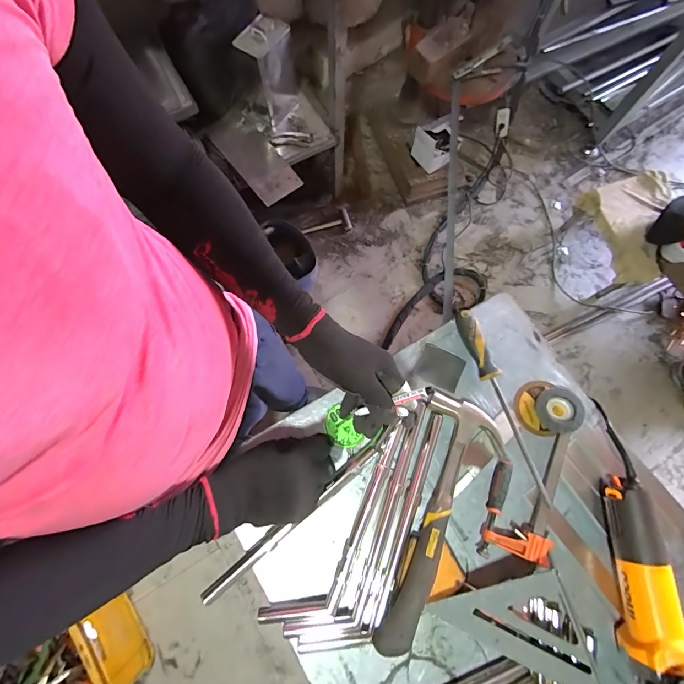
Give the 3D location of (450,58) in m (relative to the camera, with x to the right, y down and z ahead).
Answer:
(0.356, -0.933, 1.183)

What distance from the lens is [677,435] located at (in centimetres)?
141.9

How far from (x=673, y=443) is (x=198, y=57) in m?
2.181

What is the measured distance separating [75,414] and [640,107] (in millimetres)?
2374

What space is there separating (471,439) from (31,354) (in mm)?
516

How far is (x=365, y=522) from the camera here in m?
0.497

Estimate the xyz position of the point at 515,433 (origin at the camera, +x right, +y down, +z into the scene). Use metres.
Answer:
(0.258, 0.136, 0.537)

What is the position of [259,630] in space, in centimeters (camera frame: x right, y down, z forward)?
(-30.0, 105.0, 131.2)

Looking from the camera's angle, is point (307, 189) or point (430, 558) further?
point (307, 189)

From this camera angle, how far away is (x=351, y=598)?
478 mm

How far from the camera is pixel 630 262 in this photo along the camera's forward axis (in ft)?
4.433

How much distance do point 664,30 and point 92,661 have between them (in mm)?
3477

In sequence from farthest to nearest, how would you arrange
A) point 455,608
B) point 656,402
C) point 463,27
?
point 656,402, point 463,27, point 455,608

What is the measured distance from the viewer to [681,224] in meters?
1.222

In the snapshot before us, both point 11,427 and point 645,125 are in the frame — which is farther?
point 645,125

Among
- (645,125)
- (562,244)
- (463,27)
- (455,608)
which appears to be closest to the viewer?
(455,608)

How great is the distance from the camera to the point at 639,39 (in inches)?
72.44

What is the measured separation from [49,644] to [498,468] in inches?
63.89

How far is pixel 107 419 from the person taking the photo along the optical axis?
0.258m

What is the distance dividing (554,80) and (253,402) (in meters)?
2.182

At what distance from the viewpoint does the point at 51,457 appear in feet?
0.779

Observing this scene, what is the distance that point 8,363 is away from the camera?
0.183 m

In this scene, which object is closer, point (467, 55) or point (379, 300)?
point (467, 55)
